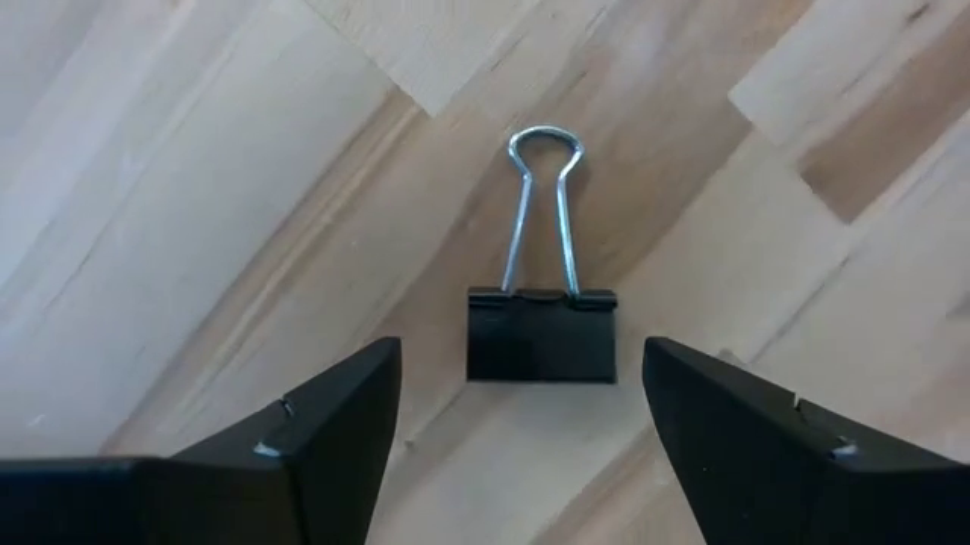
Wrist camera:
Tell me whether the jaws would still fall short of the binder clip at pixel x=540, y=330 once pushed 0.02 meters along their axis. nope
